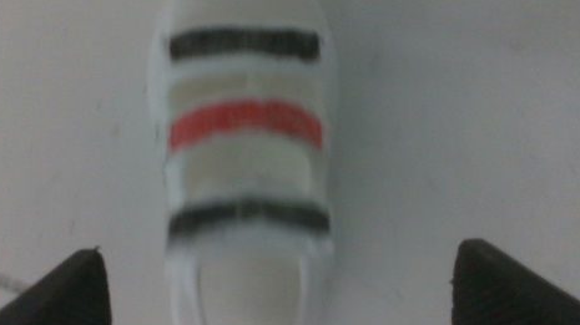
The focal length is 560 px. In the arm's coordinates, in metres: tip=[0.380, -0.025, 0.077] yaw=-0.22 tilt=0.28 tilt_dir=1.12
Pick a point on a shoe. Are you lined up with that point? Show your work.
Shoe: pixel (242, 143)
Spot straight below the gripper: (275, 243)
Error right in the image ~ -0.007 m
Error up in the image ~ 0.026 m
Image right, in the arm's axes = (cos(yaw), sin(yaw)) = (cos(-0.22), sin(-0.22)) = (0.976, -0.218)
Image up, in the arm's axes = (-sin(yaw), cos(yaw)) = (0.218, 0.976)
Move = error right * image right + error up * image up = -0.007 * (0.976, -0.218) + 0.026 * (0.218, 0.976) = (-0.001, 0.027) m
Goal = tip + move = (0.380, -0.025) + (-0.001, 0.027) = (0.379, 0.002) m
Distance to move = sqrt((-0.001)**2 + 0.027**2) = 0.027 m
Lined up (within 0.02 m)? 0.027 >= 0.02, so no
